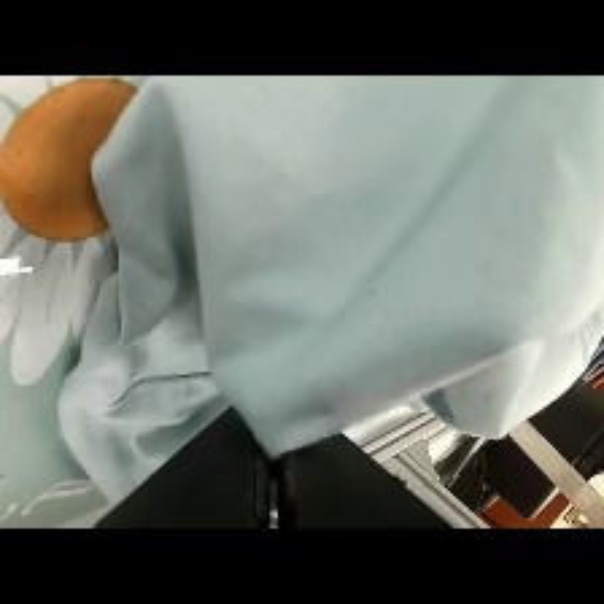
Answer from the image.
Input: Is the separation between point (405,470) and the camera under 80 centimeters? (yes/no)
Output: Yes
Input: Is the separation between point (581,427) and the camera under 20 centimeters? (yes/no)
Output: No
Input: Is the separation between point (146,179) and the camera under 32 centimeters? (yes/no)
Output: Yes
